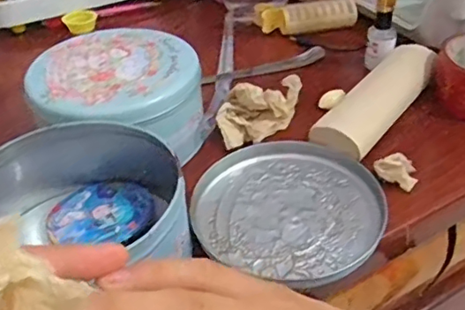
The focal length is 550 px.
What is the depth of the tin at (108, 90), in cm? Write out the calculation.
Edge pixels: (26, 69), (203, 120)
Real size ≈ 14.6 cm
Size in pixels = √((203 - 26)² + (120 - 69)²) = 184 px
Depth = focal length × real size / size in pixels = 550 × 14.6 / 184 = 43.6 cm
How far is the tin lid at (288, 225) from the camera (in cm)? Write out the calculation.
Edge pixels: (188, 213), (388, 213)
Real size ≈ 14.5 cm
Size in pixels = 388 - 188 = 200 px
Depth = focal length × real size / size in pixels = 550 × 14.5 / 200 = 39.9 cm
